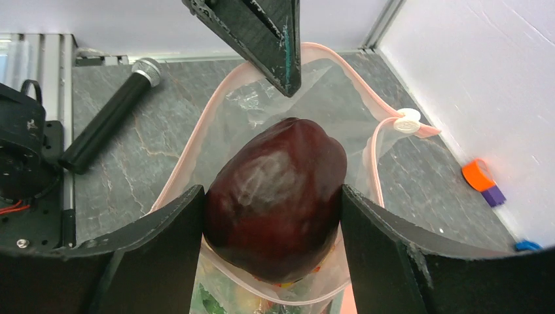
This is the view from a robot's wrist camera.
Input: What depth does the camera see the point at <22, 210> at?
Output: 350 mm
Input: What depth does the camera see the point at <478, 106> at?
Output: 585 mm
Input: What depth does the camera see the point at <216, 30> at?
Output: 161 mm
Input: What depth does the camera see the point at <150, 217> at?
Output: 98 mm
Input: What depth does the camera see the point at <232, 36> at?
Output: 161 mm
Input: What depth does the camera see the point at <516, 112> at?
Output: 524 mm
